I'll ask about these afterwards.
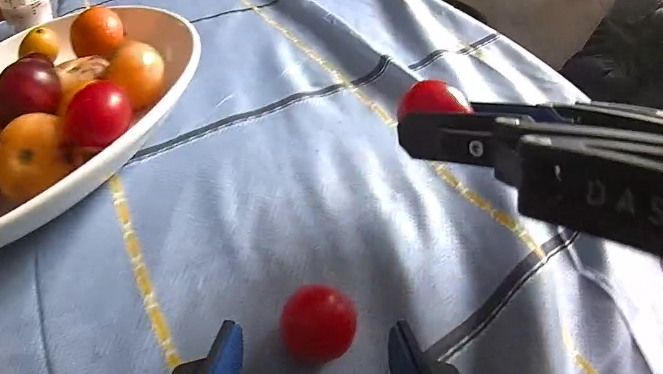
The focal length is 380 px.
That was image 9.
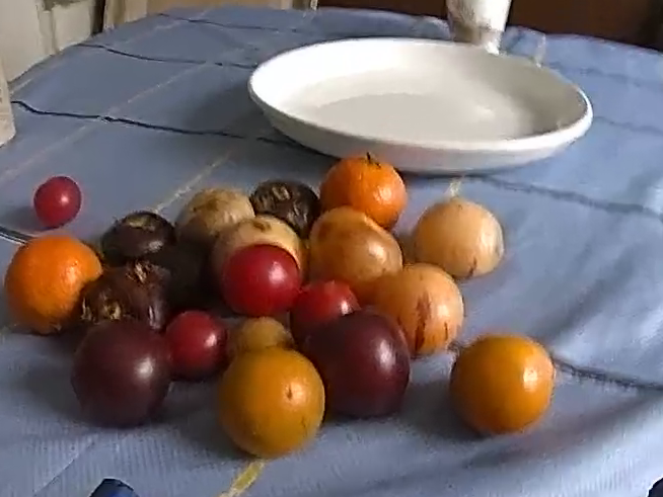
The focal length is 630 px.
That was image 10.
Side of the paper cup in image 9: left.
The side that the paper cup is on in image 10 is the right.
